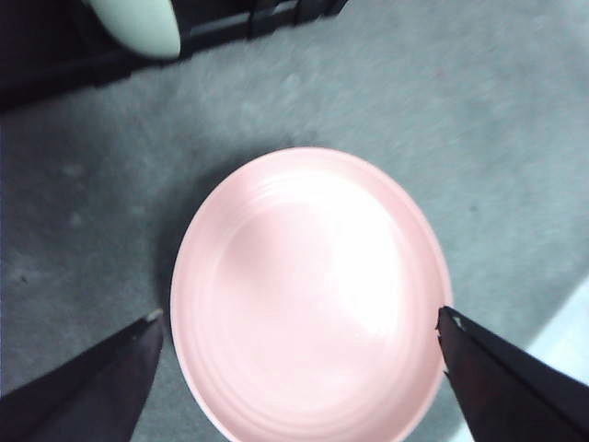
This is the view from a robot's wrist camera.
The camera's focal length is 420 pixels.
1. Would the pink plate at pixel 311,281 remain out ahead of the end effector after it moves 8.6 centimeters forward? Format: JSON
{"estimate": true}
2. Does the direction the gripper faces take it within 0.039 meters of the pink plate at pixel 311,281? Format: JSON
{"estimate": false}
